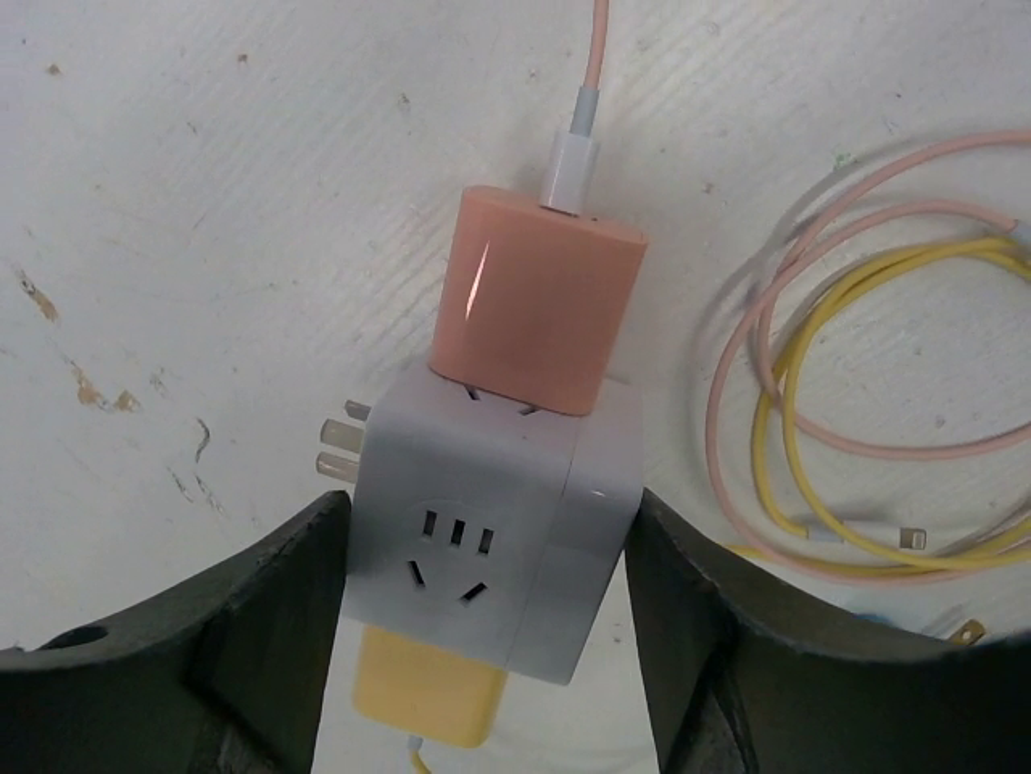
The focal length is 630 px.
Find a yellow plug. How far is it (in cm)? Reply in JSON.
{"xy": [421, 689], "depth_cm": 14.9}
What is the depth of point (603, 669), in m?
0.214
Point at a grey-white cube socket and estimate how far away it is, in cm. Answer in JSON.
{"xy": [495, 503], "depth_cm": 12.7}
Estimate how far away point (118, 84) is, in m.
0.172
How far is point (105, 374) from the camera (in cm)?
20.3
